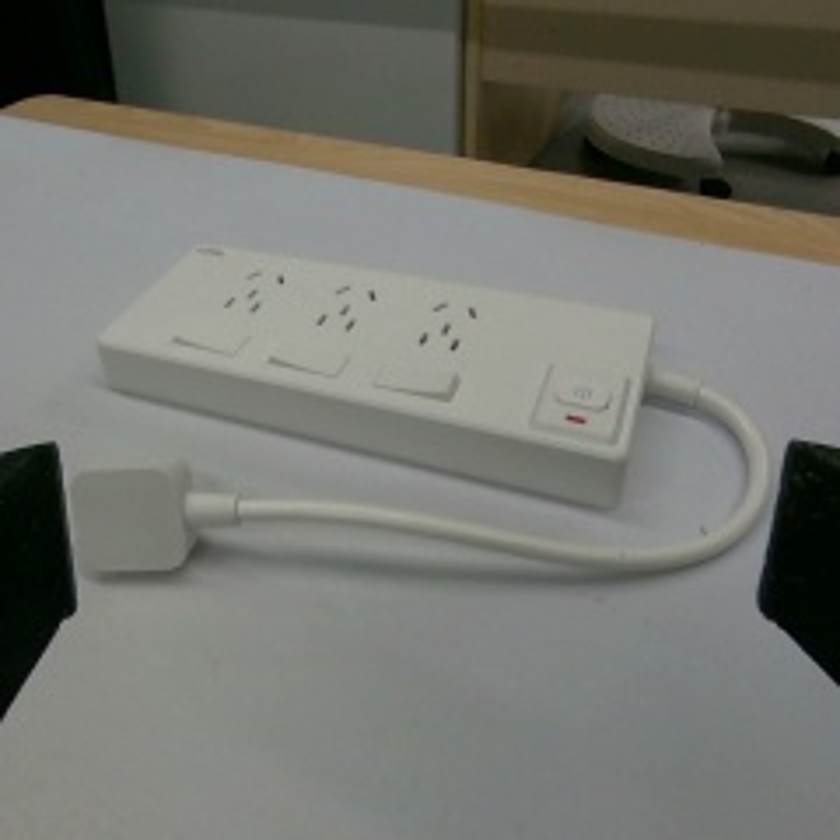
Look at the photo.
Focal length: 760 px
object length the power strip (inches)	8.2
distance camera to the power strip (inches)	10.9
